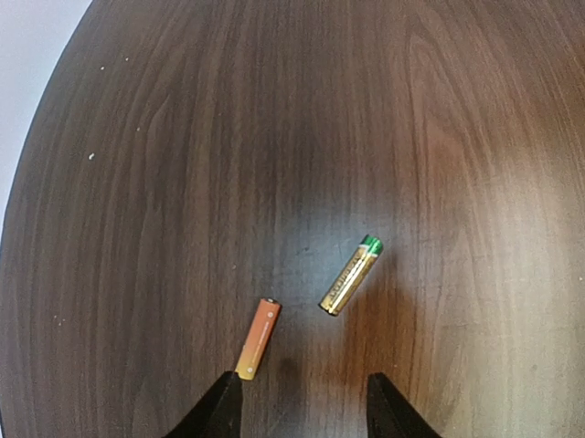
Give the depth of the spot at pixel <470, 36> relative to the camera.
168 mm

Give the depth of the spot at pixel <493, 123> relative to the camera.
152 mm

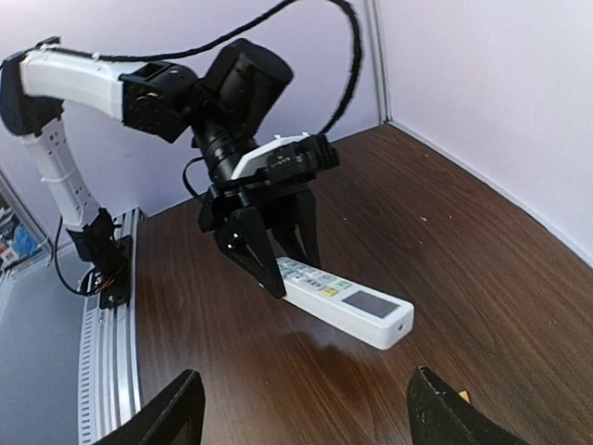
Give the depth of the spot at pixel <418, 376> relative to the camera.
86 mm

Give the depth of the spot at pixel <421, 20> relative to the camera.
553 mm

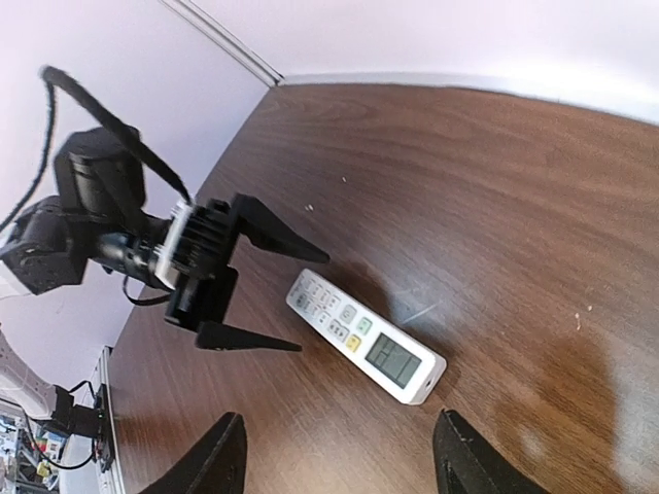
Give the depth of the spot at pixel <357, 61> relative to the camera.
420 mm

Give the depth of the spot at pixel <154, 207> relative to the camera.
628 mm

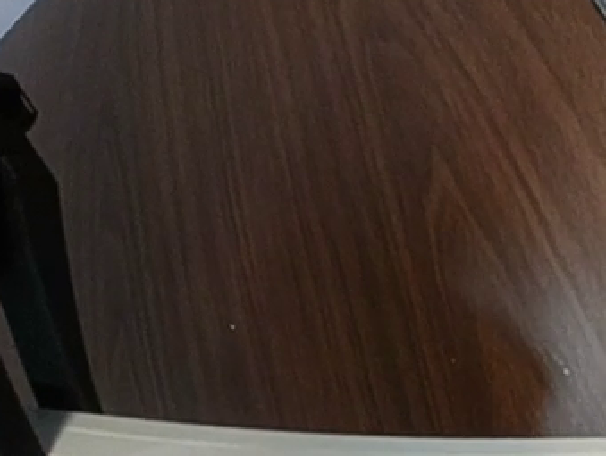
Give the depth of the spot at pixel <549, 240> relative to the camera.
193 mm

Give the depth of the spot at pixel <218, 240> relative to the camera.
284 mm

